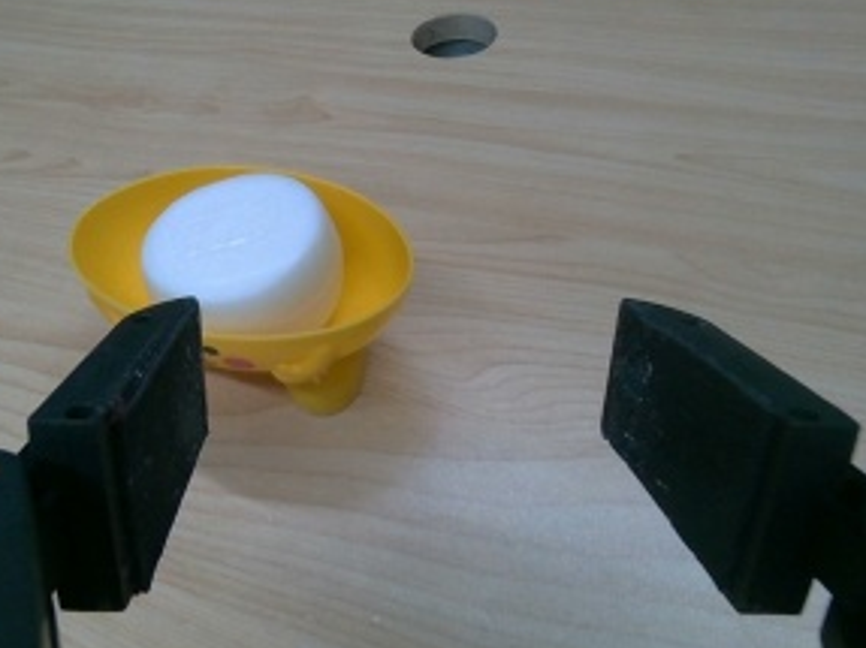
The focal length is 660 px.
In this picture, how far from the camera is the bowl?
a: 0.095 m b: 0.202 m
b
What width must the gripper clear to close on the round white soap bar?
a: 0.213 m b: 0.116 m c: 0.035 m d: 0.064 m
d
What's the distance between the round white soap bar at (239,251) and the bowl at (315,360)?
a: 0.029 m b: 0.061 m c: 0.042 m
c
